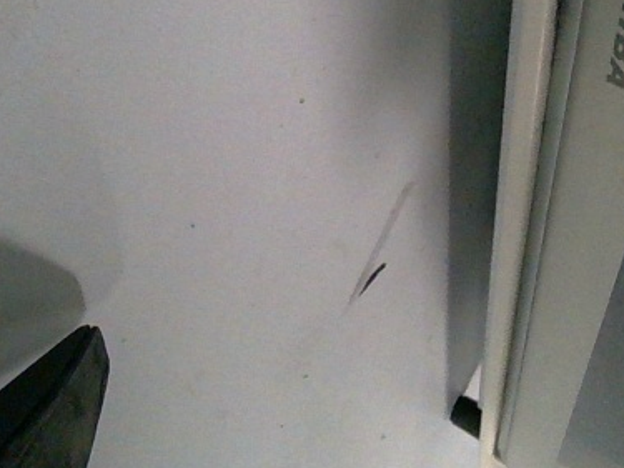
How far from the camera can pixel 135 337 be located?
0.386ft

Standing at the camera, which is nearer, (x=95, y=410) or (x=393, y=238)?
(x=95, y=410)

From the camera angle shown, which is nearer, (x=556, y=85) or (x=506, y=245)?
(x=556, y=85)

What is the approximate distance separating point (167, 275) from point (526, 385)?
17.6 cm

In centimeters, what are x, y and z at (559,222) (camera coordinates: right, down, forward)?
(6.7, -0.3, 18.0)

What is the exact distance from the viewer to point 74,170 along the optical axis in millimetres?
94

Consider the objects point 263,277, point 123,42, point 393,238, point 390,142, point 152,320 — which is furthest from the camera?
point 393,238

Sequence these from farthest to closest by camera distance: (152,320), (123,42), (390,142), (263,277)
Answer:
(390,142)
(263,277)
(152,320)
(123,42)

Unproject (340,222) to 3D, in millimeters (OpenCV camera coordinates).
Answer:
(7, -3, 171)

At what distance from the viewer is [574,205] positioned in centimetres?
17.2

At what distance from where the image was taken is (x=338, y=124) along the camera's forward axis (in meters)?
0.150

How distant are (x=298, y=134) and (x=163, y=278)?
4.2cm

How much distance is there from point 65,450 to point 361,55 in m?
0.102

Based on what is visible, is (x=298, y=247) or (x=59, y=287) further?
(x=298, y=247)

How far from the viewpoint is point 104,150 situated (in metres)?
0.097

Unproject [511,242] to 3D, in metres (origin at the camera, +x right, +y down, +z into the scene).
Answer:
(0.057, 0.002, 0.192)

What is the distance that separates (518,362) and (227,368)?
5.34 inches

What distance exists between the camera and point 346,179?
16.5 cm

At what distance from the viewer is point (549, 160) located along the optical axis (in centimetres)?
16.7

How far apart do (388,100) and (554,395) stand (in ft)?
0.443

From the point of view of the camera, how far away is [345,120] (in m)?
0.153

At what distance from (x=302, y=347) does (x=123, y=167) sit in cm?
9.1

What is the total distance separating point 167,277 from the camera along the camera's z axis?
11.8 centimetres
